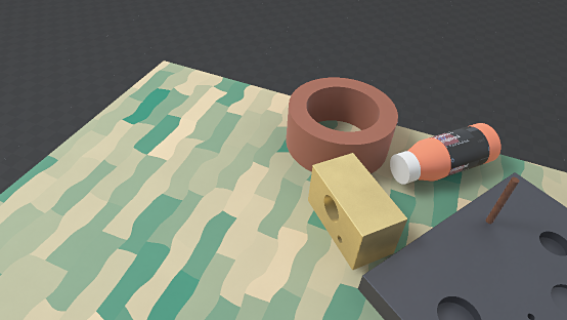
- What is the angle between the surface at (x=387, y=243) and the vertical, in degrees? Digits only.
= 0
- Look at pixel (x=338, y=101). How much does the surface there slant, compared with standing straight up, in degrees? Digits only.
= 0
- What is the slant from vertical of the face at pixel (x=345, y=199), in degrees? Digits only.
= 89
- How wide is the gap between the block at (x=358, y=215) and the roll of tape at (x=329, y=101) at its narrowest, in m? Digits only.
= 0.01
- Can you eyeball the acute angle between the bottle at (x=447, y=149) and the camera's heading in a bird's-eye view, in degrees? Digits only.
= 63
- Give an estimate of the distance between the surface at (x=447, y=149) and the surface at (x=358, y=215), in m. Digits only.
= 0.13
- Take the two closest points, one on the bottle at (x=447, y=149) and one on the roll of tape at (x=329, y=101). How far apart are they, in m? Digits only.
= 0.01
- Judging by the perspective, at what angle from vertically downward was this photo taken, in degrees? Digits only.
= 45
